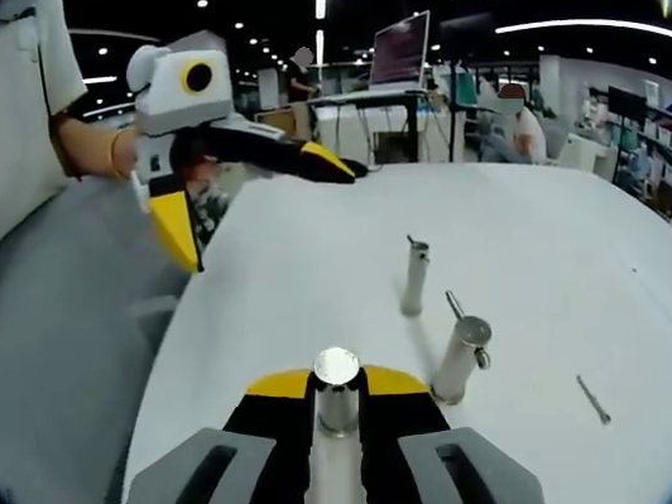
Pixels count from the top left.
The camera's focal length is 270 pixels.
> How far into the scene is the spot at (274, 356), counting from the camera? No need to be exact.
183 mm.
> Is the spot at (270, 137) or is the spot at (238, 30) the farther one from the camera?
The spot at (238, 30).
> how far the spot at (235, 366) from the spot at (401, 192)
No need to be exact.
369 mm.
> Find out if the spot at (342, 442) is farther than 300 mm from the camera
No.
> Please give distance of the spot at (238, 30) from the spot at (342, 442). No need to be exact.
5567 mm.
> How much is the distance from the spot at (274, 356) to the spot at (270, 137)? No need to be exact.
171 mm.
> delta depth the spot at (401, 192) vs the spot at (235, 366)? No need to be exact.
261 mm.
